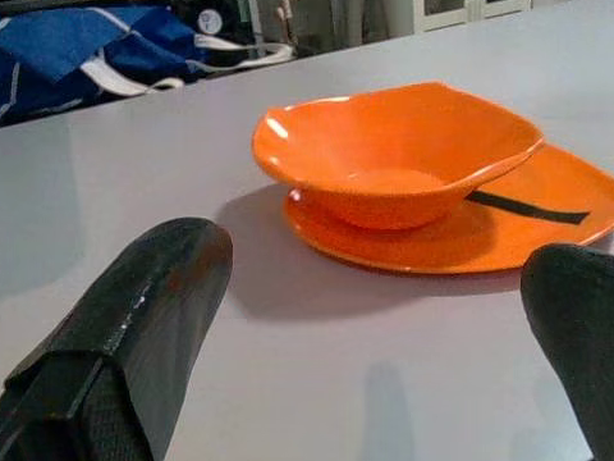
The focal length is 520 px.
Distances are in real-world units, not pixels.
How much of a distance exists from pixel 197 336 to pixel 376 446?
0.15 meters

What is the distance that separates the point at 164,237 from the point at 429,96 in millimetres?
365

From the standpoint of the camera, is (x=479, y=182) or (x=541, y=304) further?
(x=479, y=182)

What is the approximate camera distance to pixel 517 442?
21.2 cm

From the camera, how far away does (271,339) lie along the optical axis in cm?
28.3

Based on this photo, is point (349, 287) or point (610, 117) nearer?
point (349, 287)

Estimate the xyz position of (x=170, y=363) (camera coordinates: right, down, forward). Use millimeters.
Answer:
(-20, 20, 79)

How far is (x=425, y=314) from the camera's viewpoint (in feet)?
0.93

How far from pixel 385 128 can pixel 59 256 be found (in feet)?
0.87

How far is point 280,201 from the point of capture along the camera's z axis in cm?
40.8

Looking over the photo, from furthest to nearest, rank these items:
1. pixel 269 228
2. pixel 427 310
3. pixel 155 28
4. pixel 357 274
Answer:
pixel 155 28 → pixel 269 228 → pixel 357 274 → pixel 427 310

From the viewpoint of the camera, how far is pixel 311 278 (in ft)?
1.05

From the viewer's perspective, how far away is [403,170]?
0.41 metres

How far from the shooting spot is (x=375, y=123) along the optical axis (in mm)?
416

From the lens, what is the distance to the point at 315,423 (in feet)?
0.77

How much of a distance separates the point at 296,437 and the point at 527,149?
0.696 feet

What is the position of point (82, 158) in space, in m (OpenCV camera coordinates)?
(-0.238, -0.077, 0.560)

